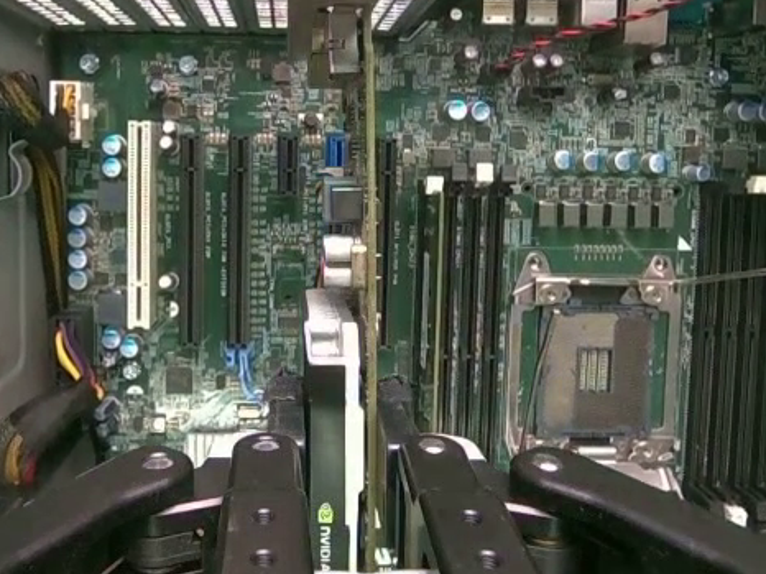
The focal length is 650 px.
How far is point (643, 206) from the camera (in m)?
0.276
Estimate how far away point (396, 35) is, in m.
0.275
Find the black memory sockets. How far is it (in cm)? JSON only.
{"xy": [464, 290], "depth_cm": 28.1}
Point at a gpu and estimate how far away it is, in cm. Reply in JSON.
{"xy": [336, 372], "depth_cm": 13.1}
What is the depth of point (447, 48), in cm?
27.8
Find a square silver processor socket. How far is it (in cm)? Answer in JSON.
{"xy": [590, 365], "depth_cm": 28.4}
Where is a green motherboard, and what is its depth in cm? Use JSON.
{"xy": [209, 78], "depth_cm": 27.7}
